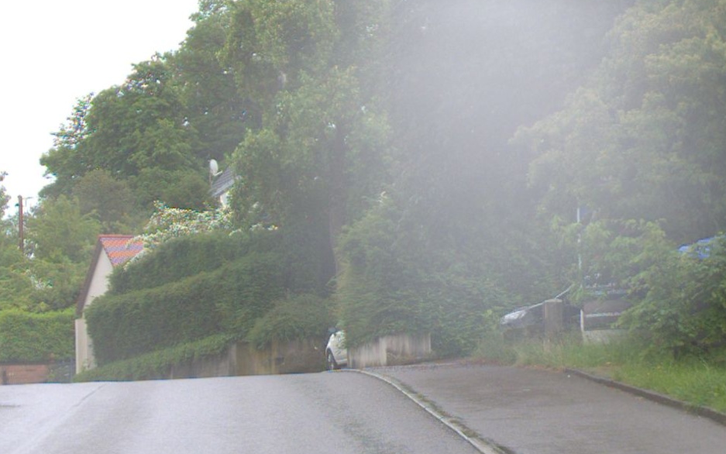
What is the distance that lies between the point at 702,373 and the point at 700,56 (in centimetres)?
667

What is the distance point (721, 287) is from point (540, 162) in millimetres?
9816

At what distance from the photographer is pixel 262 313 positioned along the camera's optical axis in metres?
75.5

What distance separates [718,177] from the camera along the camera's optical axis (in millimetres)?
34460

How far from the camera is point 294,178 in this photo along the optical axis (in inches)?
2952

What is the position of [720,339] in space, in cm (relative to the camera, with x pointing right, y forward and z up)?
(405, 3008, -127)

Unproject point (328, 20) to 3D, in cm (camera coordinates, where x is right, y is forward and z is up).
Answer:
(-95, 7376, 569)

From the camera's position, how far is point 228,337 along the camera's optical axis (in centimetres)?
7708

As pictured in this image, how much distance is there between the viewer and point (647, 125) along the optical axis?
34.1 m

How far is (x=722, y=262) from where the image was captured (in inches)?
1177

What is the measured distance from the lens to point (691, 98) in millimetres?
35031

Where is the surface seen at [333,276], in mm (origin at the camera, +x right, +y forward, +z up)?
(-844, 75482, -1385)

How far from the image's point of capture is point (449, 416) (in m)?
26.3

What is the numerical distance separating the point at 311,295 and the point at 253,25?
832 centimetres

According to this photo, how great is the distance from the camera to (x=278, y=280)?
7461 cm
